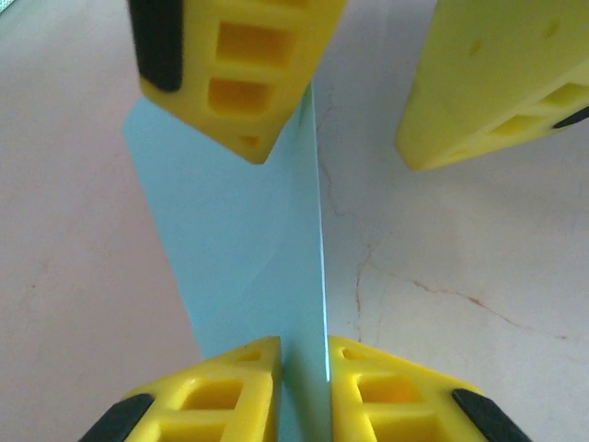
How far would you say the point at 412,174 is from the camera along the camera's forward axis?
0.420ft

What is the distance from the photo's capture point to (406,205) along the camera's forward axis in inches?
4.88

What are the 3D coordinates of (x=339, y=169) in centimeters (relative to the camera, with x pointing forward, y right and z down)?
(13.5, 1.6, -1.9)

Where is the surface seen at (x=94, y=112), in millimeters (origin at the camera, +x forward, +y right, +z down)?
(179, -100, -54)

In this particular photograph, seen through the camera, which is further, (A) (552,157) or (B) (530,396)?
(A) (552,157)

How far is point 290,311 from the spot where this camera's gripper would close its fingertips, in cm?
2.3

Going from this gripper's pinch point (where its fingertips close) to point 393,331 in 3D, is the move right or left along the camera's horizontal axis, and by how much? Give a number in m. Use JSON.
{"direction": "right", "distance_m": 0.028}

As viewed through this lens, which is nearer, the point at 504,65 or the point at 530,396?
the point at 504,65

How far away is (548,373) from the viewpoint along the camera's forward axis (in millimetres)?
97

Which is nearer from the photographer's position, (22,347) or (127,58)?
(22,347)

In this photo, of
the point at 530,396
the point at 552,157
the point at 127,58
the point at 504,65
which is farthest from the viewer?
the point at 127,58

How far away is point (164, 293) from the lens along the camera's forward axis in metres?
0.133

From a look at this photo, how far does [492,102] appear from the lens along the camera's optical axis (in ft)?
0.259

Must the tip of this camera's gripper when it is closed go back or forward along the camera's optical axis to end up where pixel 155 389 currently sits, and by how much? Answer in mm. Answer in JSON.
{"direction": "back", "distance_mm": 28}

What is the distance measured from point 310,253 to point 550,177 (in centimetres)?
8.2

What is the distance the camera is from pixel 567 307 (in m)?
0.102

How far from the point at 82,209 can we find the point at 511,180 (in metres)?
0.169

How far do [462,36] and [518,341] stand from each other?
0.273 feet

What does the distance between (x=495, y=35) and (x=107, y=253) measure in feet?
0.482

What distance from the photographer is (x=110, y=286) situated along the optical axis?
5.47 inches

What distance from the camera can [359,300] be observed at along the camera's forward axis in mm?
116

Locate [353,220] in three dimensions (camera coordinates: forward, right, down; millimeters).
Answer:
(126, 20, 0)

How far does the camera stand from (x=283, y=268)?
12.4cm

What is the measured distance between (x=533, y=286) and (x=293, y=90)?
0.311 ft

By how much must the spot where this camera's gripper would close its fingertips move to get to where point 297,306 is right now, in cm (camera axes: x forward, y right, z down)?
(2.0, -0.1, -0.8)

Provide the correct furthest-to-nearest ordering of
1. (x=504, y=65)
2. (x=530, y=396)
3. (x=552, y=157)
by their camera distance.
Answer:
(x=552, y=157)
(x=530, y=396)
(x=504, y=65)

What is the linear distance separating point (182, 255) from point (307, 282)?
0.051 meters
